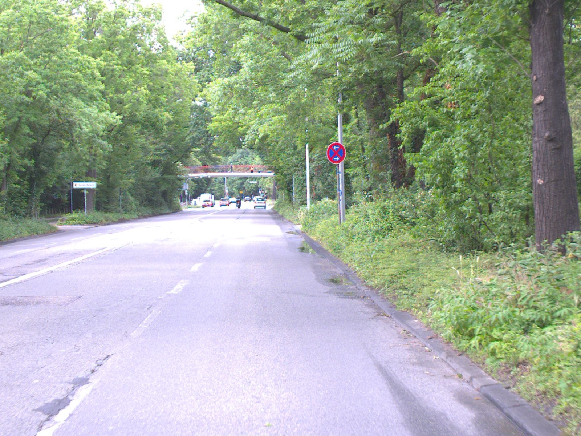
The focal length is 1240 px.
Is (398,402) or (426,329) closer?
(398,402)

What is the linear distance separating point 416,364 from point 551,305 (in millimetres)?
1388

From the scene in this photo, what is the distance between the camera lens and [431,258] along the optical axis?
18.7 m

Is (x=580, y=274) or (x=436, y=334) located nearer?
(x=580, y=274)

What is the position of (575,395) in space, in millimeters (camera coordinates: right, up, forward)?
(1818, -1129, 7988)

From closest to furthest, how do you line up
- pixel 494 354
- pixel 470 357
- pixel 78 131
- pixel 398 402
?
1. pixel 398 402
2. pixel 494 354
3. pixel 470 357
4. pixel 78 131

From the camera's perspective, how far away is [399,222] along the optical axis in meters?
25.6

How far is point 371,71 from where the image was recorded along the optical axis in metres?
28.0

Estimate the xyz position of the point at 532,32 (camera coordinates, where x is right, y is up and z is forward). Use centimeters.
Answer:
(253, 192, 1301)

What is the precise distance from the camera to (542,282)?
10529 mm

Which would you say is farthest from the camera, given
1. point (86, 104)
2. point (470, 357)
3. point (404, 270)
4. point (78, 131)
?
point (78, 131)

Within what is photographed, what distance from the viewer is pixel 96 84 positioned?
5620 centimetres

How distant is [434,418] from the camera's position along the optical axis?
336 inches

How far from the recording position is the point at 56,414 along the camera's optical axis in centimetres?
859

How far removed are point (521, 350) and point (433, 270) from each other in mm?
7787

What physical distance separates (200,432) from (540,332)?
3.54 metres

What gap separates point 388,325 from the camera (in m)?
14.6

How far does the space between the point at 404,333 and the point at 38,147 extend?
50.2 metres

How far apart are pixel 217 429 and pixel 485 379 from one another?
104 inches

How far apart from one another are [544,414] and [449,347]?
379 centimetres

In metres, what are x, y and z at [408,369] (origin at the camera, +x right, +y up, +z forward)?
(1.03, -1.32, 10.90)

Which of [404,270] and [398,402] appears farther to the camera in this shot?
[404,270]

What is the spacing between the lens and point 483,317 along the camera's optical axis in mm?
10187
